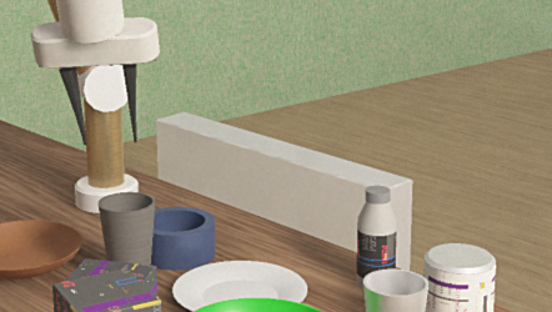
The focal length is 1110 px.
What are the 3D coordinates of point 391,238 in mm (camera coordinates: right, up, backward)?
(138, -99, -1357)

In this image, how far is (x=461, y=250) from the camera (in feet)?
4.00

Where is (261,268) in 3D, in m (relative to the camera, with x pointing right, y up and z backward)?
(-0.018, -0.141, -1.406)

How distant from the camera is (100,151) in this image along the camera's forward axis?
1597 mm

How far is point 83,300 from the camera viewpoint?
92.0cm

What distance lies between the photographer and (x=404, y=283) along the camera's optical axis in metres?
1.18

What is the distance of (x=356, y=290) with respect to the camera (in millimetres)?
1378

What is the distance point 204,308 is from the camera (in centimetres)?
122.8

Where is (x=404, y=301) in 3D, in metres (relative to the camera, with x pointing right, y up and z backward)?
(0.126, -0.144, -1.124)

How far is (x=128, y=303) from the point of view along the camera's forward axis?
914mm

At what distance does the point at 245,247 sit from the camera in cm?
149.9

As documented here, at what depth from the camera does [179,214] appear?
1.50 metres
